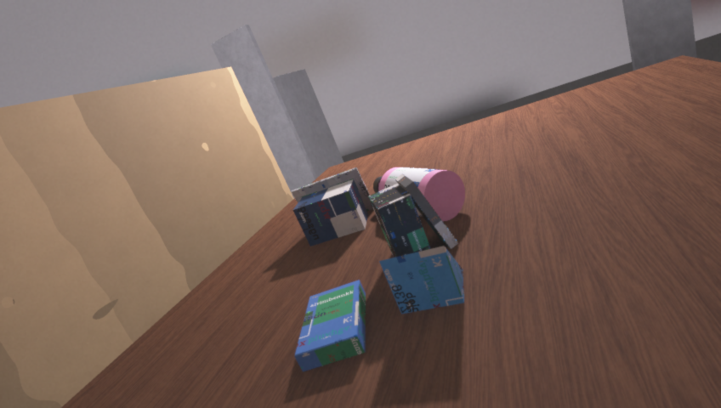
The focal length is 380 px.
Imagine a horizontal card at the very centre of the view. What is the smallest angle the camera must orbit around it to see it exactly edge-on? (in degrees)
17
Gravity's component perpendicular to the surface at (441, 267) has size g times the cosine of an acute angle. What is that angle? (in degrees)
90
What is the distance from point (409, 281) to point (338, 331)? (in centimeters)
7.1
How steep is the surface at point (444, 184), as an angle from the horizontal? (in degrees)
90
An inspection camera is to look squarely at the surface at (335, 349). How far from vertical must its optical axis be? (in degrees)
90
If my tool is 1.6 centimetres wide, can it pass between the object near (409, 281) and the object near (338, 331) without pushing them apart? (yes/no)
yes
